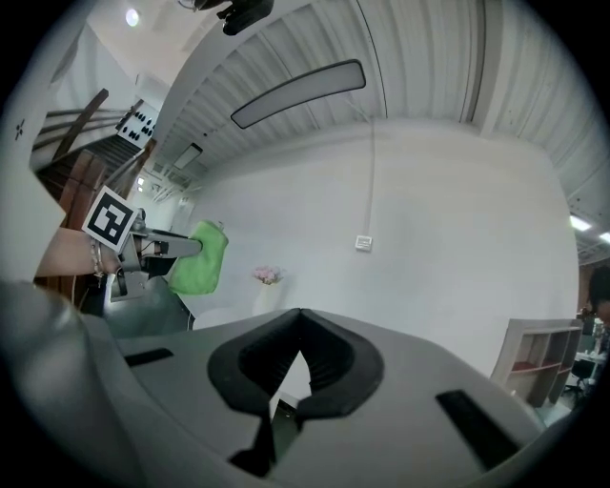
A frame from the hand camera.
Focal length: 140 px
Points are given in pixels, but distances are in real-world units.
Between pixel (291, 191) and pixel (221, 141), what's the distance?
164.4 centimeters
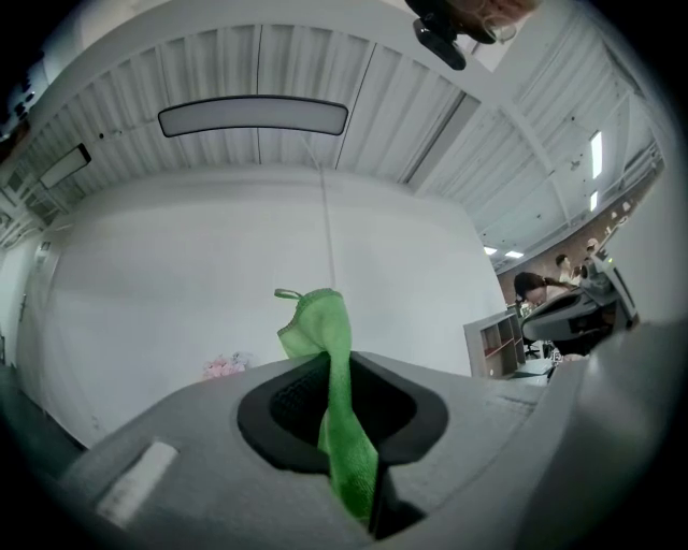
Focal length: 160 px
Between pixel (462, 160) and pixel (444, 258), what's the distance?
115.8 centimeters
